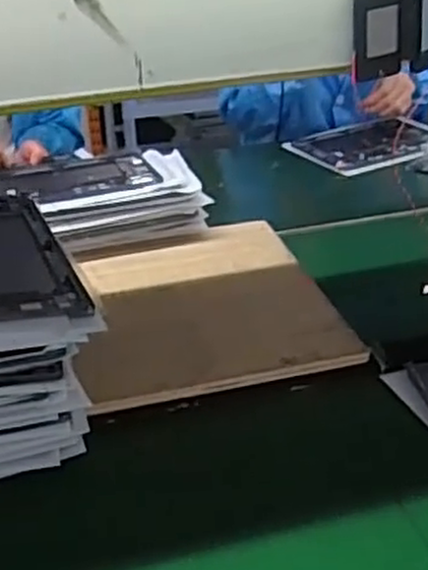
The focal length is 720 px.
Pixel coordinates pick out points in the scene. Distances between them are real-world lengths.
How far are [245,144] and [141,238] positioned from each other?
27.05 inches

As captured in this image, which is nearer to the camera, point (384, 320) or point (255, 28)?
point (255, 28)

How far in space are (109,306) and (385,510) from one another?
0.392 m

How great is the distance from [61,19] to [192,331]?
60.3 centimetres

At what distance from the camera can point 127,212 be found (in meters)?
0.962

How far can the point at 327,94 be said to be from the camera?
1.474 metres

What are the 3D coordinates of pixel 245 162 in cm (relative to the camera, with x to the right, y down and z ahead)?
(6.6, -25.9, 155.6)

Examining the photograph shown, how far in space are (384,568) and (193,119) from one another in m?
2.430

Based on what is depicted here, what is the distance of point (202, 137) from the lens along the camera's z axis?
2.865m

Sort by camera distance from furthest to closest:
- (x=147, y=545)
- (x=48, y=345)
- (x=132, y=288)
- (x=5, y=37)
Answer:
(x=132, y=288) > (x=147, y=545) > (x=48, y=345) > (x=5, y=37)

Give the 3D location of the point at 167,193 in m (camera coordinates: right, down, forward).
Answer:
(-0.063, -0.124, 0.984)

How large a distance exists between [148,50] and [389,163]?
1066 mm

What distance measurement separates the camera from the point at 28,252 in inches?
26.29

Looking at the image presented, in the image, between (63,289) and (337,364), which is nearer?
(63,289)

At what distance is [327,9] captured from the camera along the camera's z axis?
25.9 centimetres

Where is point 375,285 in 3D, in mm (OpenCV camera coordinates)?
(209, 0, 951)

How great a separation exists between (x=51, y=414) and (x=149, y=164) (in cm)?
54.9

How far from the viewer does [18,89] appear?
0.242m

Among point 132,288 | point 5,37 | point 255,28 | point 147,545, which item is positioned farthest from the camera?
point 132,288

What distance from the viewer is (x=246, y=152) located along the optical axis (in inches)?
60.88

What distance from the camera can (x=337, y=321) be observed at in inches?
32.40

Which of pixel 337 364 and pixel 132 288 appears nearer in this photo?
pixel 337 364

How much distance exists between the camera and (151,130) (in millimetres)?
2864
